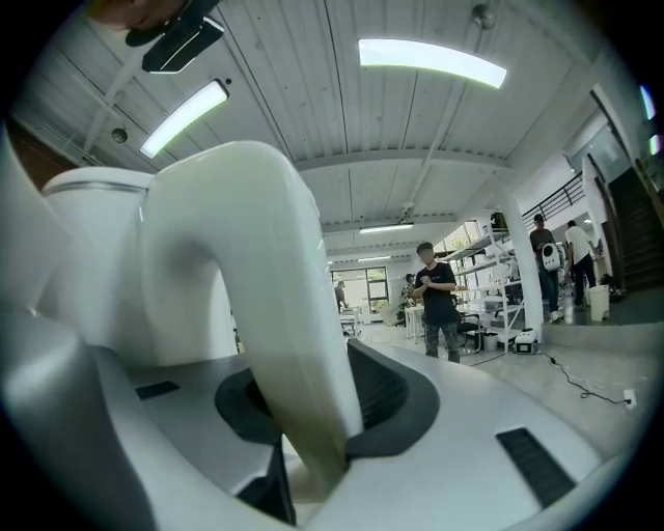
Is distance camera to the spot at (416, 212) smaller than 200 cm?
no
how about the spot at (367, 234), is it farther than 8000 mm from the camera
no
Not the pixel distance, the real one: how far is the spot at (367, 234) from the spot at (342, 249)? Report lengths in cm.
about 107.8 cm
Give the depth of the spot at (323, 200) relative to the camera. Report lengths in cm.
about 288.4 cm
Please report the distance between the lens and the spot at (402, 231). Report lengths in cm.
about 423.5 cm
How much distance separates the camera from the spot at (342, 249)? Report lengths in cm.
about 517.7 cm
